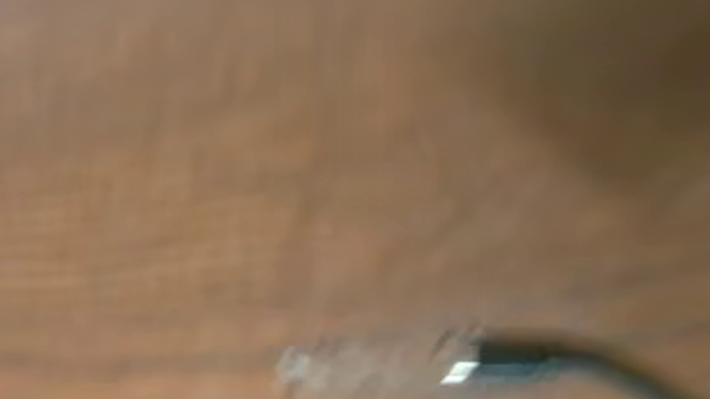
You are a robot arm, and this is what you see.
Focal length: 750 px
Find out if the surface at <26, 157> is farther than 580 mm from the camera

no

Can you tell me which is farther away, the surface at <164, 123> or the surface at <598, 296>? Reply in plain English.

The surface at <164, 123> is further.

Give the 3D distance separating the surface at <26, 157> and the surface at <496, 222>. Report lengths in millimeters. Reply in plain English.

approx 188 mm

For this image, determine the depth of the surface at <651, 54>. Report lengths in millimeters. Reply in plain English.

The depth is 221 mm.

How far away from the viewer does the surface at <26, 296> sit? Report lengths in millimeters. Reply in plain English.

292 mm from the camera.

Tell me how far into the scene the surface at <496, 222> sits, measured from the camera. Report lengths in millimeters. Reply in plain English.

It's roughly 230 mm from the lens.

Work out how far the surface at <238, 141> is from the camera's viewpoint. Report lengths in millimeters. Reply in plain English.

It's 268 mm away.

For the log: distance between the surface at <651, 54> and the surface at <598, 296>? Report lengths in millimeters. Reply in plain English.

73 mm

